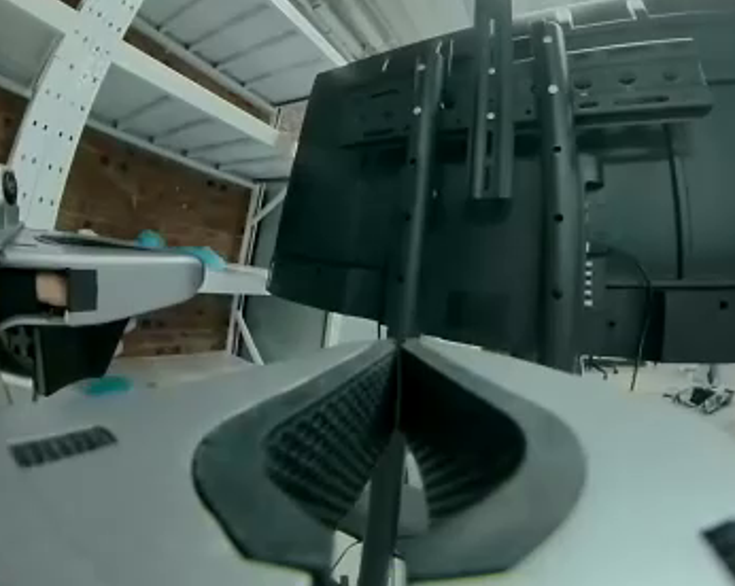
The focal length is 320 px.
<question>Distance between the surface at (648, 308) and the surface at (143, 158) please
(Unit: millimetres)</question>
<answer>Close to 1550 millimetres.</answer>
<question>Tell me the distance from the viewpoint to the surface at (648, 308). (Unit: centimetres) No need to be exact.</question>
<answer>Its depth is about 36 centimetres.</answer>
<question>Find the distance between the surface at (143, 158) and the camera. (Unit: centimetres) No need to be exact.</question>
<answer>Close to 106 centimetres.</answer>
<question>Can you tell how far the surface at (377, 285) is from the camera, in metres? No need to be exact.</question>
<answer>About 0.63 metres from the camera.</answer>
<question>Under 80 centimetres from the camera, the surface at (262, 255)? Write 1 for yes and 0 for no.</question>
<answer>0</answer>
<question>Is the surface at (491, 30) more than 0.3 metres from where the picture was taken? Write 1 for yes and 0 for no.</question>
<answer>1</answer>
